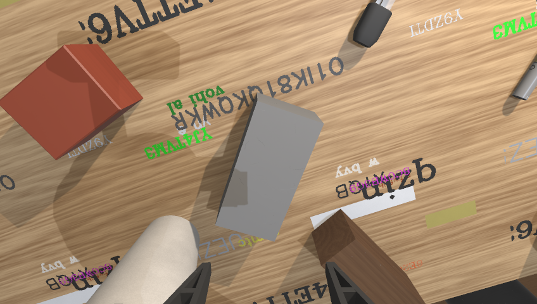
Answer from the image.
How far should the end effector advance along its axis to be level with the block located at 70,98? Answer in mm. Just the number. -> 102
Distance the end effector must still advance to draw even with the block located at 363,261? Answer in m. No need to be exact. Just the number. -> 0.11
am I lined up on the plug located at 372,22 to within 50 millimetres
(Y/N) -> N
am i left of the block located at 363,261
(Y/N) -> Y
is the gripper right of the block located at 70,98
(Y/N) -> Y
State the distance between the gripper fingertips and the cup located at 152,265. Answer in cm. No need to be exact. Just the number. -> 12
